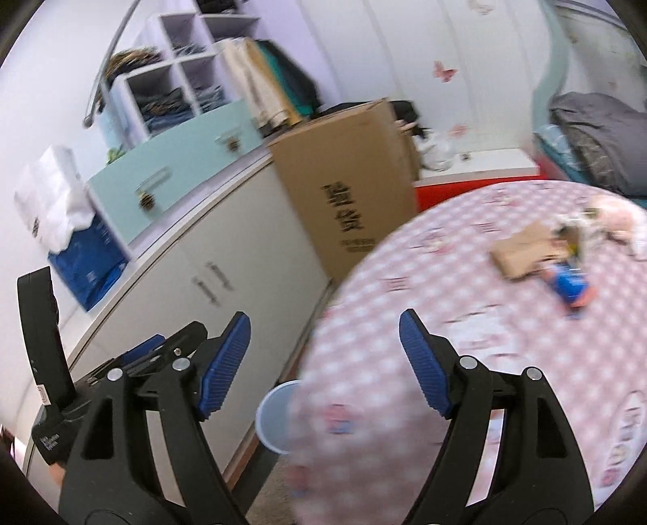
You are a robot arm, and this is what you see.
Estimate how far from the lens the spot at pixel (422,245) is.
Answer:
The camera is 294 millimeters from the spot at pixel (422,245).
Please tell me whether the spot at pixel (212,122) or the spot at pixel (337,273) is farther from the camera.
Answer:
The spot at pixel (337,273) sits farther back.
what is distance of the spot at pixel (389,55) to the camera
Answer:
1024 millimeters.
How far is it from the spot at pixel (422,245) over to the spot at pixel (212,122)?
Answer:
Straight line: 887 millimeters.
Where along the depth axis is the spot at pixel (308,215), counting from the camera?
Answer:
Estimated at 1050 millimeters.
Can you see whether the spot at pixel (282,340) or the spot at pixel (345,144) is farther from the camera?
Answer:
Probably the spot at pixel (282,340).
